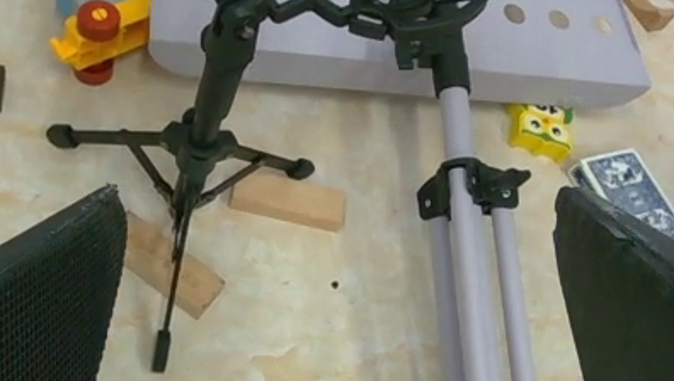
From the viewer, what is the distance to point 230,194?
0.497 m

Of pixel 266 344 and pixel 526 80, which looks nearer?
pixel 266 344

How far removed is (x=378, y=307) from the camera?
1.606ft

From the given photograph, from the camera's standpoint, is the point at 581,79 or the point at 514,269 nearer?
the point at 514,269

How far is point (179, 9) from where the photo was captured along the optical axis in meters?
0.487

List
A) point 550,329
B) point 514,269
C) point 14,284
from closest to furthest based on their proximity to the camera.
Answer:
point 14,284 → point 514,269 → point 550,329

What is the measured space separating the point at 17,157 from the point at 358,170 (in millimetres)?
230

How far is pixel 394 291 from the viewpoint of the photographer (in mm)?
499

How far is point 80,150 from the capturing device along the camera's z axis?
47.8cm

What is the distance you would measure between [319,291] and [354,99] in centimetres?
16.6

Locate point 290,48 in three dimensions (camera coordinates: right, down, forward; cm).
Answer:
(-3.3, -9.9, 50.3)

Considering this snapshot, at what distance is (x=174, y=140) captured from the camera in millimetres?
404

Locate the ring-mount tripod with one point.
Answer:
(203, 128)

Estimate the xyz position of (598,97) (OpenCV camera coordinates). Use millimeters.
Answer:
(217, -78, 605)

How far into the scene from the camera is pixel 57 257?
0.114 m

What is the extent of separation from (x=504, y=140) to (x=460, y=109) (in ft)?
0.450

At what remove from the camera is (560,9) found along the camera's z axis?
0.606 metres

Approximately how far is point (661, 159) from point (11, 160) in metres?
0.525
